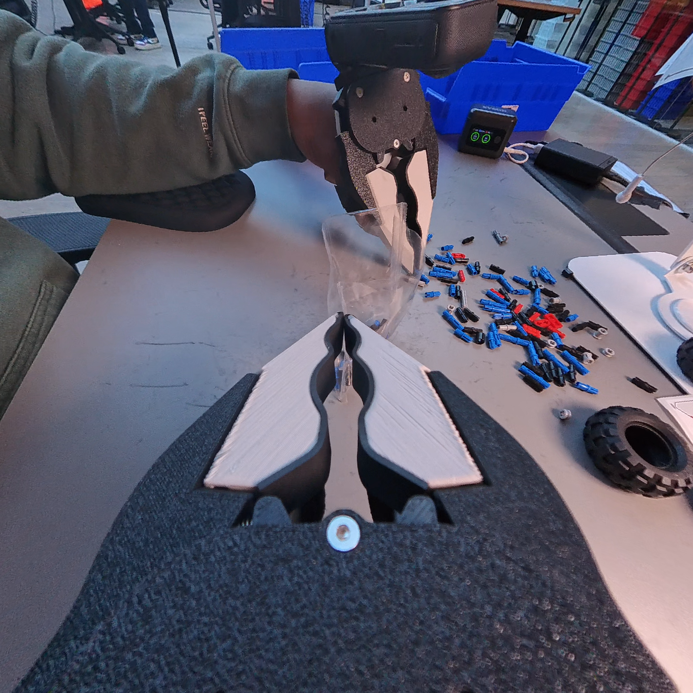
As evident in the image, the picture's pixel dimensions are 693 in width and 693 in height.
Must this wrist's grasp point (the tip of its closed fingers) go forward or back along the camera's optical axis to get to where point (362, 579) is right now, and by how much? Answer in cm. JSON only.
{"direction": "back", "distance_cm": 10.6}

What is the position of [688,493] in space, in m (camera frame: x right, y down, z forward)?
(0.221, 0.095, 0.189)

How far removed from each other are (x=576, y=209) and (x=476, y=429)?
0.495 meters

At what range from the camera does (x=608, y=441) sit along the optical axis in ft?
0.597

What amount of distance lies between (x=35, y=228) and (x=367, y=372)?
0.530 m

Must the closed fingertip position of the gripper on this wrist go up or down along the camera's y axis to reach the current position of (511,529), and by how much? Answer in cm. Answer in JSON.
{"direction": "down", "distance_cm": 5.0}

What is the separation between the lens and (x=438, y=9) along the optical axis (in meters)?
0.141

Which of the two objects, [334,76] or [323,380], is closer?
[323,380]

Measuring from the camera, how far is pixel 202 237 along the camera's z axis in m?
0.304

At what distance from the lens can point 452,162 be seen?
0.476 meters

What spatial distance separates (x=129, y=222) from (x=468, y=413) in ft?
1.242

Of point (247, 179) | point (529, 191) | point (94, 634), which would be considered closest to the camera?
point (94, 634)

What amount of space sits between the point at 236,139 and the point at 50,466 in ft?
0.961

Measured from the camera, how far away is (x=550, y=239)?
360 millimetres

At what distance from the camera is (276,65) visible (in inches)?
20.22

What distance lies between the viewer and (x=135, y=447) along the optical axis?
0.177 metres

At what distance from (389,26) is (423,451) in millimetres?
227

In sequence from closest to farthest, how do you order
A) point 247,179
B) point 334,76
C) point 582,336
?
point 582,336
point 247,179
point 334,76

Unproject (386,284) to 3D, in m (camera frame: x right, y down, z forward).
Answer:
(0.022, -0.034, 0.157)

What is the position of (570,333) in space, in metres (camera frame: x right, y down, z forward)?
(0.206, -0.012, 0.267)

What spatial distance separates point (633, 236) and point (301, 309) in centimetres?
44.7

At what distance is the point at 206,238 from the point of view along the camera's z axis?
11.98 inches

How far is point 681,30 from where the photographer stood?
2.991 m

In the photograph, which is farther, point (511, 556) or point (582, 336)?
point (582, 336)

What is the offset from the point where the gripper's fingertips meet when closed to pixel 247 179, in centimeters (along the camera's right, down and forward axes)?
(-12.0, -18.8, 20.0)

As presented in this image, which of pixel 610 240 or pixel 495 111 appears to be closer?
pixel 610 240

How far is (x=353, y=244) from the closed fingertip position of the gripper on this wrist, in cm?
4.1
